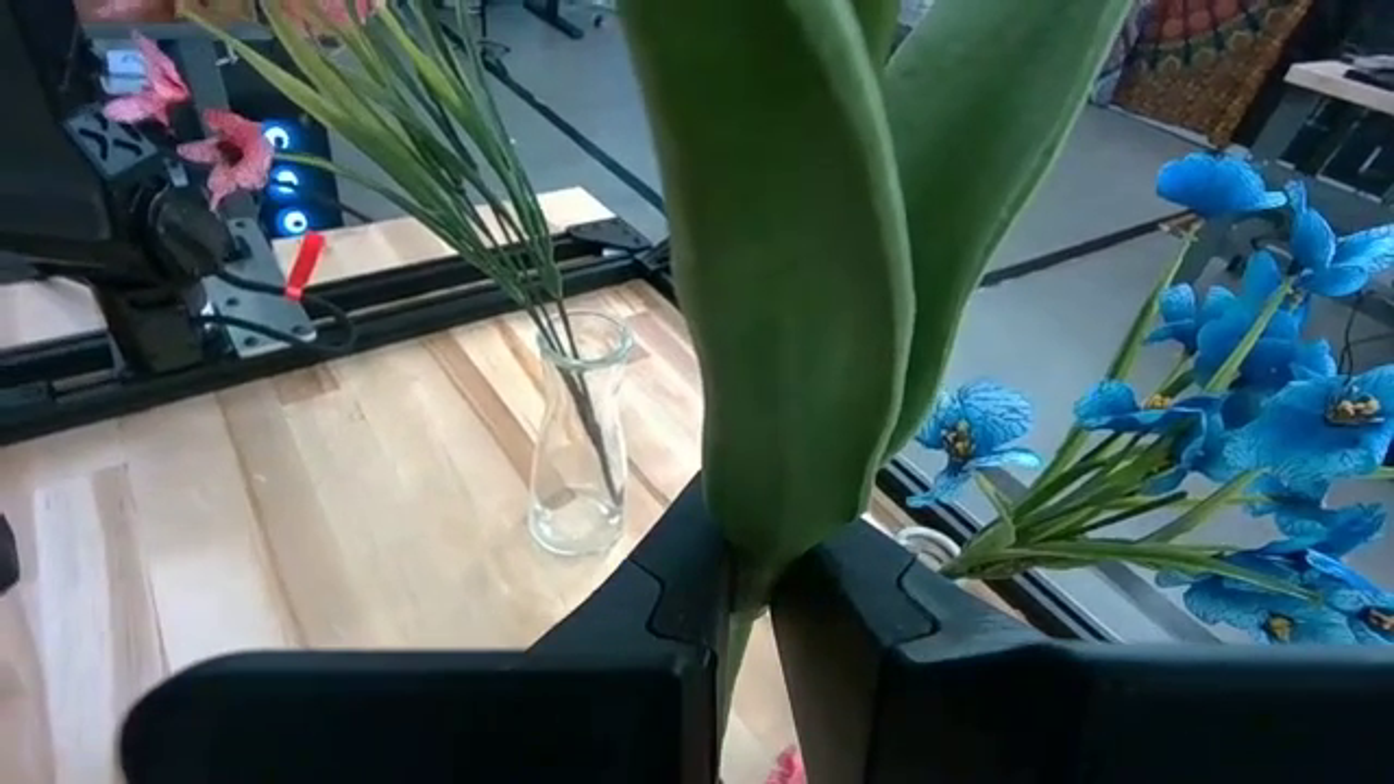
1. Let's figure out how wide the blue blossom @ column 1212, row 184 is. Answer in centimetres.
about 1.8 cm
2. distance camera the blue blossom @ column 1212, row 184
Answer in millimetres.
about 215 mm
